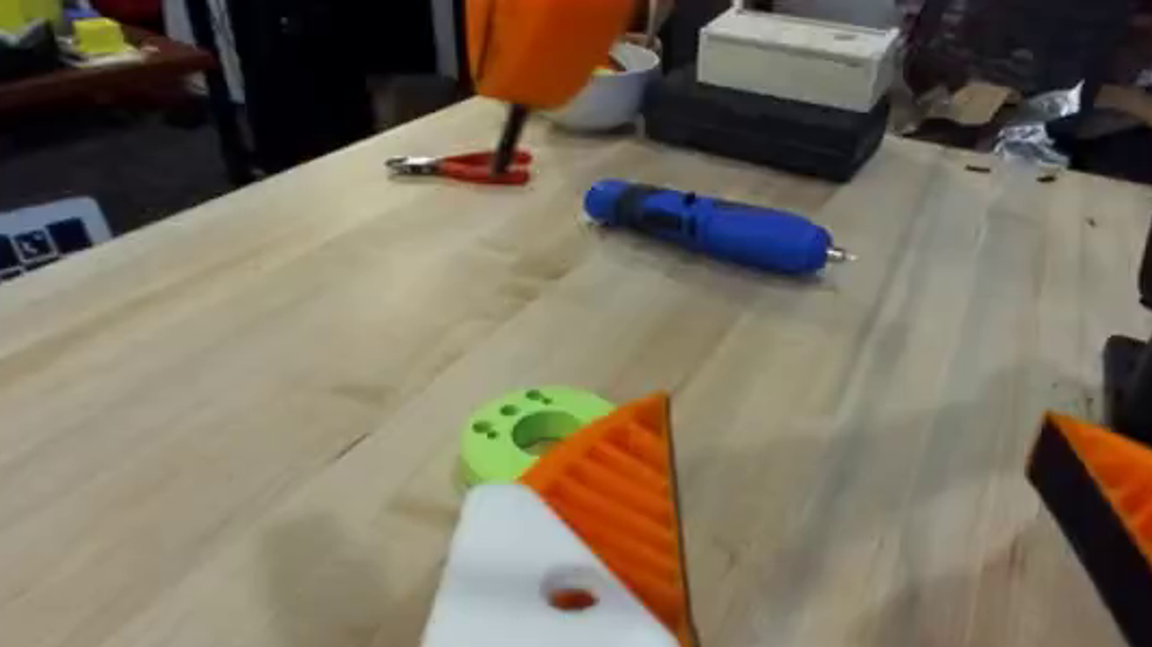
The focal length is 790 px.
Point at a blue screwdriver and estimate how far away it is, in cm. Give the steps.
Pixel: (752, 236)
Opposite edges: (584, 203), (852, 256)
Size in the image = sqrt((852 - 584)**2 + (256 - 203)**2) = 273 px
Physical size ~ 22.5 cm
Depth = focal length * physical size / size in the image = 790 * 22.5 / 273 = 65.1 cm
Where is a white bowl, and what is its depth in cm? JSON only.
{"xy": [607, 100], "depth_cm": 81.7}
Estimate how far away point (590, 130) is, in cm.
86.8
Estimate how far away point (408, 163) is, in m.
0.732
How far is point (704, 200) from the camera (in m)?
0.627
